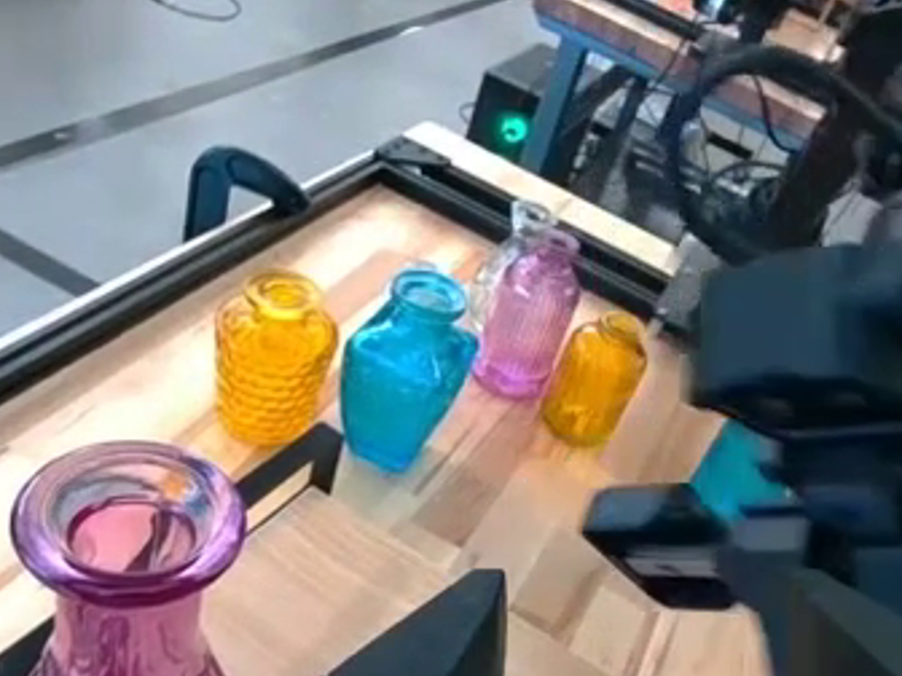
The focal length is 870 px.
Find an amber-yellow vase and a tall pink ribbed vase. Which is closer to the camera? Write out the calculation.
Amber-yellow vase: at (277, 331), depth ≈ 51.3 cm
Tall pink ribbed vase: at (532, 304), depth ≈ 64.7 cm
Comparison: 51.3 < 64.7
Closer to the camera: amber-yellow vase
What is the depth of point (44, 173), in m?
2.160
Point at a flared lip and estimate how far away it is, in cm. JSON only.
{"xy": [103, 586], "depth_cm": 12.8}
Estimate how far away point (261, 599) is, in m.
0.307
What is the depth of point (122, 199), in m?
2.193
